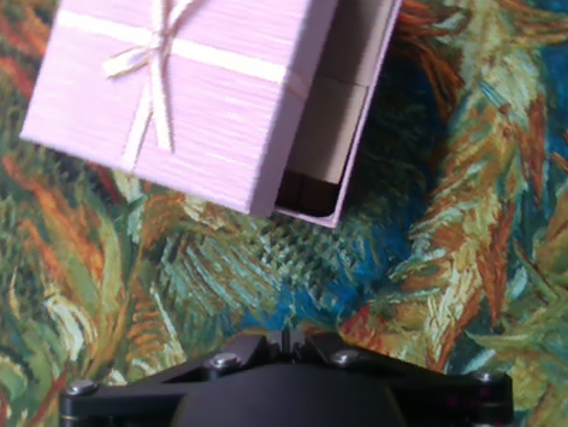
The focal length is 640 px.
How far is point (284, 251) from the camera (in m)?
0.428
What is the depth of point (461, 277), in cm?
42.2
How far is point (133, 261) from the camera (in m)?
0.435
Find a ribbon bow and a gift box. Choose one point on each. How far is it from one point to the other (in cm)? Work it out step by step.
Ribbon bow: pixel (146, 56), depth ~ 35.2 cm
Gift box: pixel (177, 84), depth ~ 34.6 cm
Difference in the image plane ~ 2.5 cm
Depth difference = 35.2 - 34.6 = 0.6 cm
Straight-line distance = sqrt(difference in the image plane**2 + depth difference**2) = sqrt(2.5**2 + 0.6**2) = 2.6 cm
